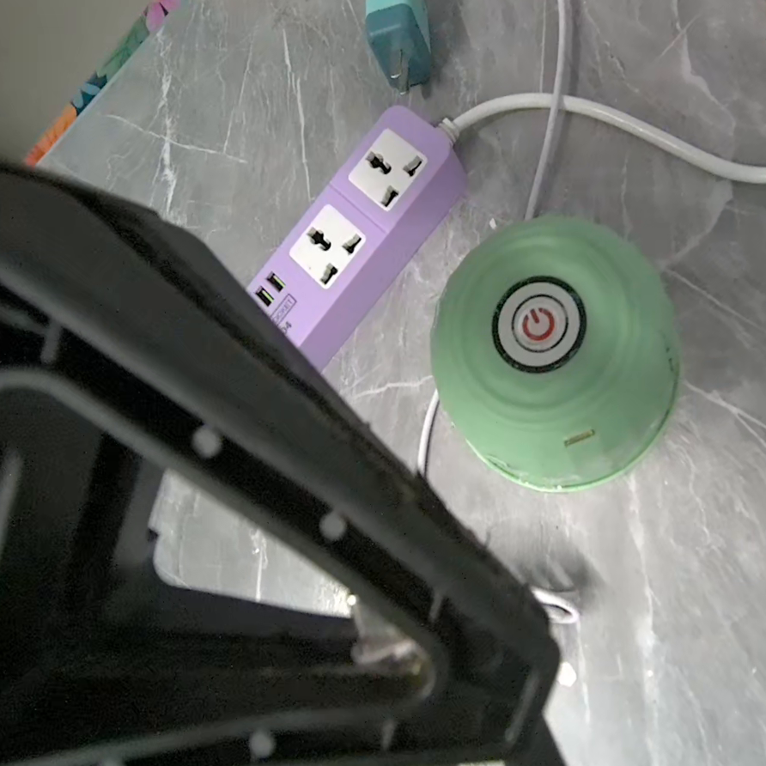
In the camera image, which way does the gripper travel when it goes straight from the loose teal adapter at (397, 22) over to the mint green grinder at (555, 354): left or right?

right

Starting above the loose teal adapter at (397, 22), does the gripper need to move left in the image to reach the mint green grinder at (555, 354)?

no

